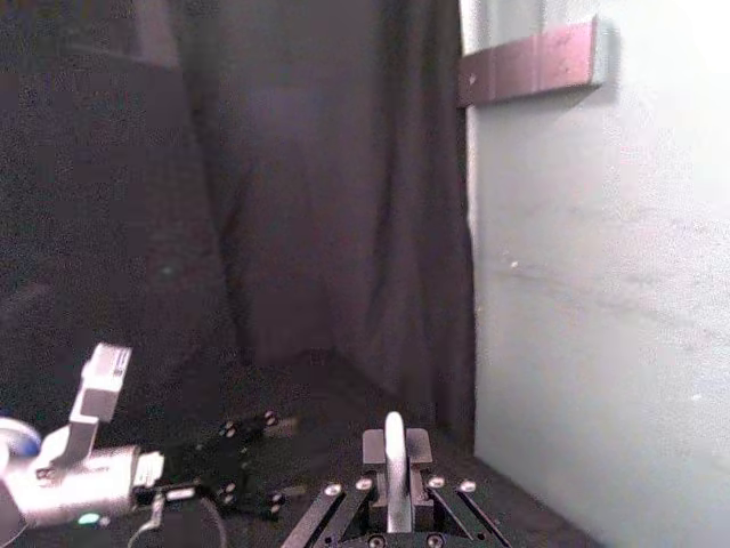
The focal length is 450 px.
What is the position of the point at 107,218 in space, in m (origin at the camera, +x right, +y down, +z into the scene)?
(-0.408, -0.089, 0.710)

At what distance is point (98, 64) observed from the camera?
0.66 m

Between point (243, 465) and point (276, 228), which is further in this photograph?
point (276, 228)

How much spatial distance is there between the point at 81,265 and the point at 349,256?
44.9 cm

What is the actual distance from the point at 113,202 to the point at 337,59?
43.4cm

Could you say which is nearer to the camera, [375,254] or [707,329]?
[707,329]

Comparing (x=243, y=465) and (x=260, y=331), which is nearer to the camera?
(x=243, y=465)

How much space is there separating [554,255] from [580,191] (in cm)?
11.7

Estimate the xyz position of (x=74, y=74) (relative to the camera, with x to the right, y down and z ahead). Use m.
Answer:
(-0.422, -0.291, 0.648)

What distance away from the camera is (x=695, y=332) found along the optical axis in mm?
603

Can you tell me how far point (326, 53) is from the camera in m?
0.75

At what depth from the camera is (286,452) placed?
2.117 ft

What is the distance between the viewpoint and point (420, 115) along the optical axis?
0.81 m

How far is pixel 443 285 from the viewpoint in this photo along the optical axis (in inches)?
36.15

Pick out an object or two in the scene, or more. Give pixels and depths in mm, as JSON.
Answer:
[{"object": "spoon handle", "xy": [391, 456], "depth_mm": 141}]

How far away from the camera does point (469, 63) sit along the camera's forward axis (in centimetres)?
78.2

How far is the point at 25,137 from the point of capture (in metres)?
0.64

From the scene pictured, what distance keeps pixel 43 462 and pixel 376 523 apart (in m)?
0.36
